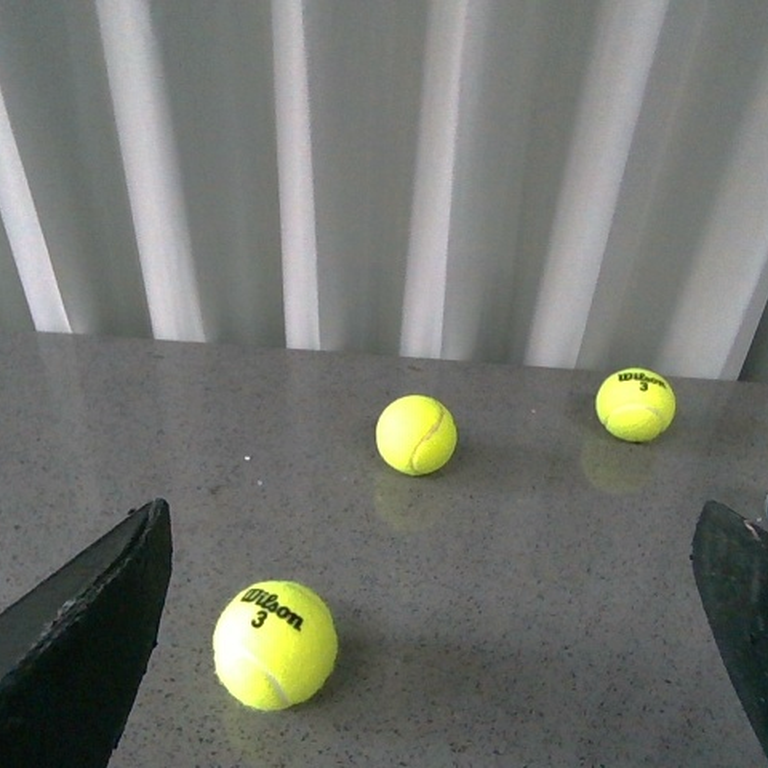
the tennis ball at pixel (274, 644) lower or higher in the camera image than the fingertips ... lower
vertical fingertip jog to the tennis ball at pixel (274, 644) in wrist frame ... 20.7 cm down
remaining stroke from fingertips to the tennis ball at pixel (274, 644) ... 14.3 cm
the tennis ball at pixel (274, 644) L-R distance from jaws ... 5.8 cm to the left
